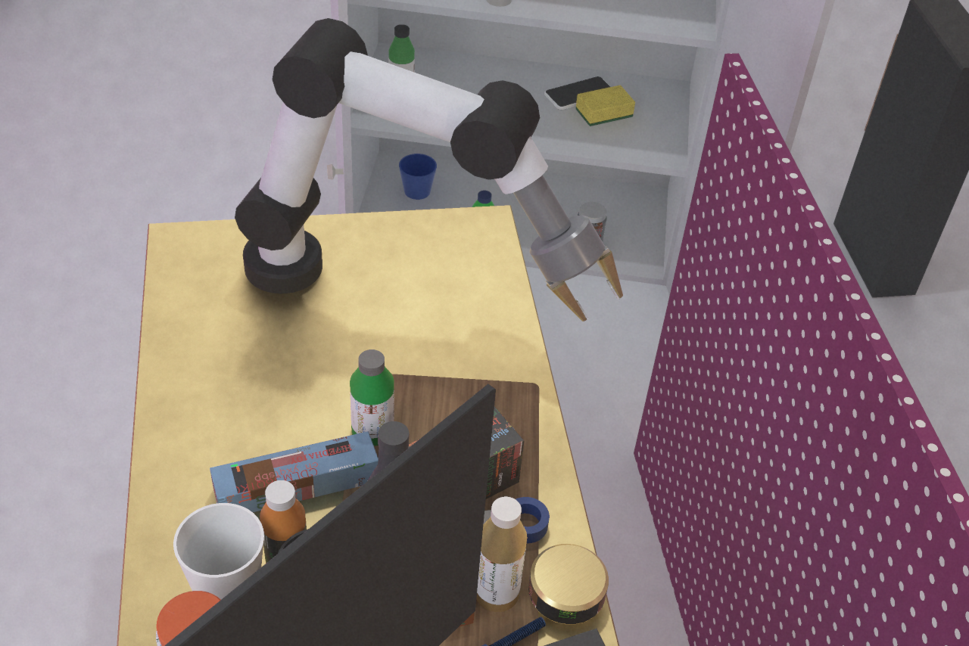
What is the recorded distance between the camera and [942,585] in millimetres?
1168

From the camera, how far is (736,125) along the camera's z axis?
1638mm

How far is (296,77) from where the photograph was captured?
54.01 inches

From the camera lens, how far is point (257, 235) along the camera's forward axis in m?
1.574

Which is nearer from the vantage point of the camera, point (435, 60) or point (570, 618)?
point (570, 618)

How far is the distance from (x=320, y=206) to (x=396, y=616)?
1.848 meters

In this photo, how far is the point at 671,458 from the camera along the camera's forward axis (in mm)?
2048

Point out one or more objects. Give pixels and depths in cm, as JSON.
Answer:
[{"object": "bottle", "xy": [371, 395], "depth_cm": 139.4}, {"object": "bolt", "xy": [520, 633], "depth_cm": 127.4}]

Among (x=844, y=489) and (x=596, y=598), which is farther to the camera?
(x=844, y=489)

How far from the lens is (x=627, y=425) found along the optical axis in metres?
2.341

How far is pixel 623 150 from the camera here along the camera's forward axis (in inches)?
96.02

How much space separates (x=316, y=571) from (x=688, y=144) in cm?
178.3

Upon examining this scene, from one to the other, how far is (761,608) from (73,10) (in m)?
2.516

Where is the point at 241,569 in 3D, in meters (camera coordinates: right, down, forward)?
(-0.241, 0.245, 1.201)

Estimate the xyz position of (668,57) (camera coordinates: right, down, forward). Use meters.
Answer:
(0.394, -0.570, 2.595)

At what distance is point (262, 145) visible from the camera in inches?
113.94

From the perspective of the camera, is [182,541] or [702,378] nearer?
[182,541]

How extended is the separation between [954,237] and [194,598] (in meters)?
2.191
